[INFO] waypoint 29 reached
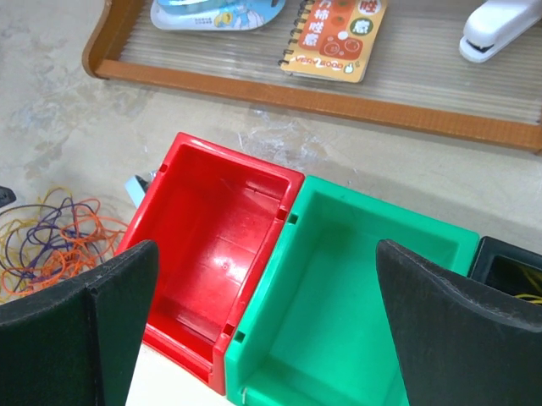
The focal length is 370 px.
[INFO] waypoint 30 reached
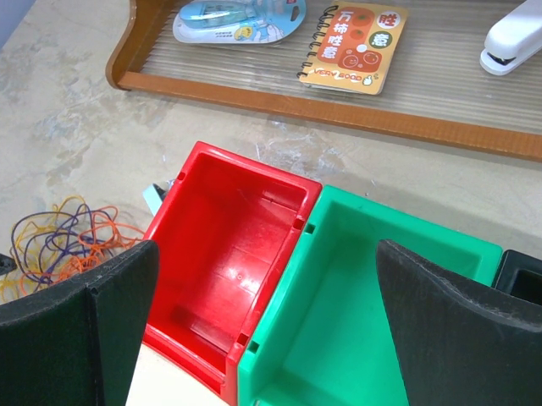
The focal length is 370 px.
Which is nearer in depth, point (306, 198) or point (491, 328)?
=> point (491, 328)
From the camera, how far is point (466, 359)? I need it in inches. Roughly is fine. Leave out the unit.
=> 3
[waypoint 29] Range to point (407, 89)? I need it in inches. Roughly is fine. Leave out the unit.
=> 14
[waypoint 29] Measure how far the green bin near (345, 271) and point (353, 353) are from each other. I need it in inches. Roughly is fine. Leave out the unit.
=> 3
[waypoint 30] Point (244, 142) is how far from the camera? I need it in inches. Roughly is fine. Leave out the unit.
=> 16
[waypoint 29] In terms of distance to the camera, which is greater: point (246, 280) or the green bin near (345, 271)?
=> green bin near (345, 271)
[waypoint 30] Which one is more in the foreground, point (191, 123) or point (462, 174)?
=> point (462, 174)
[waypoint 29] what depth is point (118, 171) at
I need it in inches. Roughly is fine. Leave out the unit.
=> 17
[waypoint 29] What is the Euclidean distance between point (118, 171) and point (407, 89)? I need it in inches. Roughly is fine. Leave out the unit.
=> 13
